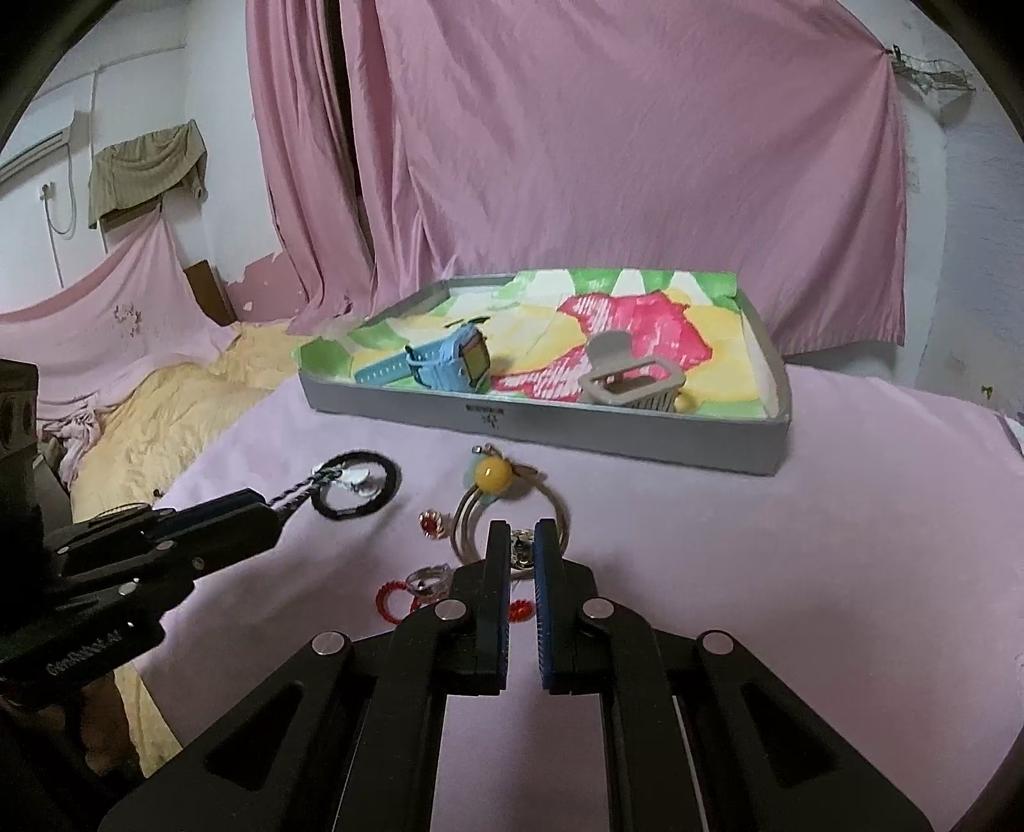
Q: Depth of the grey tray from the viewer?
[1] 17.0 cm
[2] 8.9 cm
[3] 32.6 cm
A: 1
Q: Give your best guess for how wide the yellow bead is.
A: 1.8 cm
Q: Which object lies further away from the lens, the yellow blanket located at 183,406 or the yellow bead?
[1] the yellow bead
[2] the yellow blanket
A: 2
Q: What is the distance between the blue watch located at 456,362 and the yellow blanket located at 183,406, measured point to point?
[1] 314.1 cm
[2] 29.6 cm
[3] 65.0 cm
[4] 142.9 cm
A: 4
